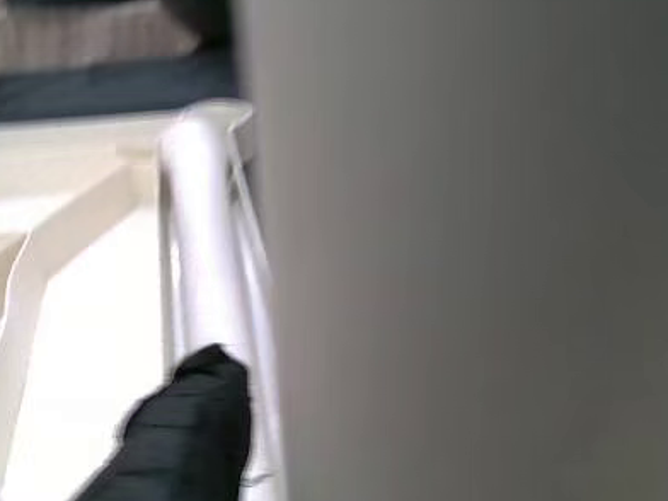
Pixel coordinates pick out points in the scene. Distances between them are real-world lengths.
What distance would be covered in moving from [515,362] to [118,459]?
0.149 feet

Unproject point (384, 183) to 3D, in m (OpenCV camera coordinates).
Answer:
(0.003, -0.004, 0.047)

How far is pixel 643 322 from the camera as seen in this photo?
0.047 metres

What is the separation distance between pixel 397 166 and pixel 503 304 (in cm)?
1.2

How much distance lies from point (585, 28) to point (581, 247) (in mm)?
14

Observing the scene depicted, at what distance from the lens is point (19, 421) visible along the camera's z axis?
0.976 ft

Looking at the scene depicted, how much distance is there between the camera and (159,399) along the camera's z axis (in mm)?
86

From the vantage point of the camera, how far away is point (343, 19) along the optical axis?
0.147ft

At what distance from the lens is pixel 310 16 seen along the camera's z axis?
47 mm

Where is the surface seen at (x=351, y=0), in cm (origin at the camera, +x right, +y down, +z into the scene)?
(0.1, -1.6, 4.5)

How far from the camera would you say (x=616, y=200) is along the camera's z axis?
0.043 metres

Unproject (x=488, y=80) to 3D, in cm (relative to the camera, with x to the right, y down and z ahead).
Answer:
(0.9, -1.0, 4.3)

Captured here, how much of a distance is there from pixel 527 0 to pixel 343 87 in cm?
1.3

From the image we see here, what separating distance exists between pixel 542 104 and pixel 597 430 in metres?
0.026

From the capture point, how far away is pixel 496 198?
46 millimetres

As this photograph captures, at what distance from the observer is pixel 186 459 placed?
0.241 feet

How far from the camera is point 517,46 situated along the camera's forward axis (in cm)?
4.2
